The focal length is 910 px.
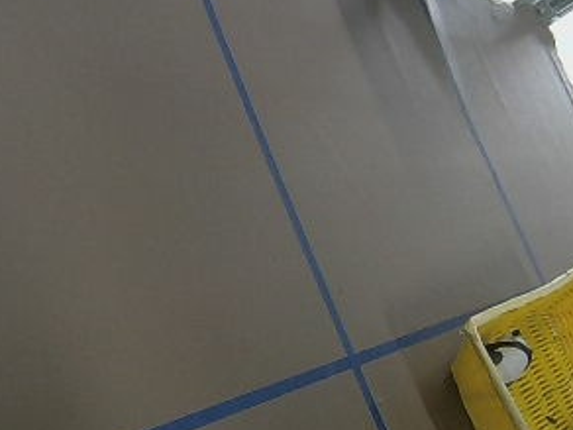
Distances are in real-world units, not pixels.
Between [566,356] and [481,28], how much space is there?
46.4cm

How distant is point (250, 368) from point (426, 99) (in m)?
0.485

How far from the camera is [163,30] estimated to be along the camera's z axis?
2.370ft

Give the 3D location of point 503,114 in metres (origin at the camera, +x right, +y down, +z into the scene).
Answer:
(0.267, -0.122, 1.154)

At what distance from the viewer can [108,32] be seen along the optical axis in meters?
0.673

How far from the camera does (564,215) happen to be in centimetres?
116.1

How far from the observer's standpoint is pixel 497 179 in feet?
3.477

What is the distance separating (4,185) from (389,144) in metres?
0.460

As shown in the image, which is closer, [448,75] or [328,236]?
[328,236]

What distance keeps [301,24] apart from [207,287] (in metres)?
0.348

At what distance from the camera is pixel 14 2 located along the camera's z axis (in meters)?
0.614

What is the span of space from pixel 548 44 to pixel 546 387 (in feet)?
2.140

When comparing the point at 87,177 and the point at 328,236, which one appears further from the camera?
the point at 328,236

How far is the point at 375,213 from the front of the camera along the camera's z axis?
0.838 meters

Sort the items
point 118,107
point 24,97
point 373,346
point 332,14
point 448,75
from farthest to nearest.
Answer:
point 448,75 → point 332,14 → point 373,346 → point 118,107 → point 24,97

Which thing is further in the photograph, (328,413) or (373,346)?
(373,346)

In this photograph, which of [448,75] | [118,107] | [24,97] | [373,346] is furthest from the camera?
[448,75]

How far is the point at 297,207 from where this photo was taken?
29.63 inches

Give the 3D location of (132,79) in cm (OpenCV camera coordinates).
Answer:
(-11.3, -9.9, 67.0)

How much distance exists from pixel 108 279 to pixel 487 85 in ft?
2.349

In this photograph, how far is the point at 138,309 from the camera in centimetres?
57.6

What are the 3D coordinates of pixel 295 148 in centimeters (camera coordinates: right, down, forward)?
(0.7, -5.7, 78.7)

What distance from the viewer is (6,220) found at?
0.532 m
